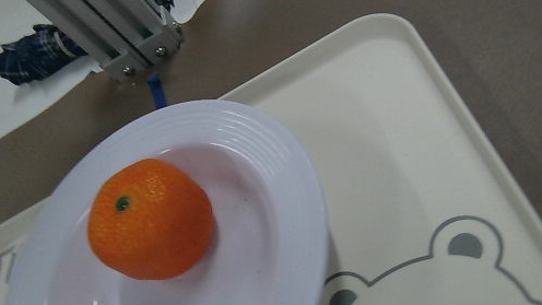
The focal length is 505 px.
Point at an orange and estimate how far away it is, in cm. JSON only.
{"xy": [150, 219], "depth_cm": 26.4}
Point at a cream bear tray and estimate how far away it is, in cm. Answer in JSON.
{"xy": [392, 135], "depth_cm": 30.5}
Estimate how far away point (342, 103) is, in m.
0.328
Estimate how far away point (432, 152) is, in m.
0.290
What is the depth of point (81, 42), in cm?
39.6
